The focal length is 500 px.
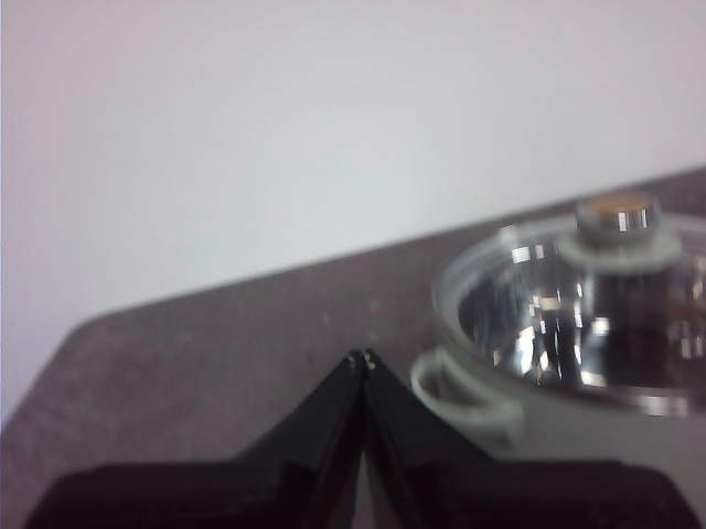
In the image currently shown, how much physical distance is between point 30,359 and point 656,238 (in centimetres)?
87.1

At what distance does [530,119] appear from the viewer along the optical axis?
2.662 feet

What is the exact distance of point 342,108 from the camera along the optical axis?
0.746m

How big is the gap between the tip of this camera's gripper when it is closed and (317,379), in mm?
414

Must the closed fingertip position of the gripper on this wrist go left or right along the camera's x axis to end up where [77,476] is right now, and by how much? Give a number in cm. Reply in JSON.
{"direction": "left", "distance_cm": 3.2}

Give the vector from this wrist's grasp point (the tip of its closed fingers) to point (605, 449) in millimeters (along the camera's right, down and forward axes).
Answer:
(122, 65, 120)

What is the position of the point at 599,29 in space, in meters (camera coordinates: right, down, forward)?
(0.366, -0.364, 0.774)

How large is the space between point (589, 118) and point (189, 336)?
2.341ft

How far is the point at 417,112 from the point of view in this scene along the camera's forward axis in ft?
2.531

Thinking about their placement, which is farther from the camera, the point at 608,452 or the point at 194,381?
the point at 194,381

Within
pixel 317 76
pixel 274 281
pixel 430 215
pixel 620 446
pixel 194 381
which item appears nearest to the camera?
pixel 620 446

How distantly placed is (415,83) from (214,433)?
557 mm

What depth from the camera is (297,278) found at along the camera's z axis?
0.780m

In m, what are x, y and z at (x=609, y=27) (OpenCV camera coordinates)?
(0.383, -0.368, 0.776)

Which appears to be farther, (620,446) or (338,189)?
(338,189)

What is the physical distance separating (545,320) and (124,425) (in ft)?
1.414

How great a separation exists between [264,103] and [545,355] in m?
0.519

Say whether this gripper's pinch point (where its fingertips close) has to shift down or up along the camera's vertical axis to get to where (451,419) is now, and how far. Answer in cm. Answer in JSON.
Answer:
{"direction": "down", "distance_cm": 5.9}

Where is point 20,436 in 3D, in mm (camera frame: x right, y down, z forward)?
(-363, 184, 534)

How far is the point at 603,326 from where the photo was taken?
0.412 meters

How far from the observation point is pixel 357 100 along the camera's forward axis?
2.447 feet

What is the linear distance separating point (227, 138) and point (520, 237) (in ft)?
1.564

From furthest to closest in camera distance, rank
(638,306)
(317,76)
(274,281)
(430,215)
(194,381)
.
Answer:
1. (430,215)
2. (274,281)
3. (317,76)
4. (194,381)
5. (638,306)

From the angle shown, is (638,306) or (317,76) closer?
(638,306)

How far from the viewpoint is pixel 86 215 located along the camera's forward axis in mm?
730

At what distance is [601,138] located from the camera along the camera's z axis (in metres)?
0.851

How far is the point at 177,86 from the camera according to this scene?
2.266 feet
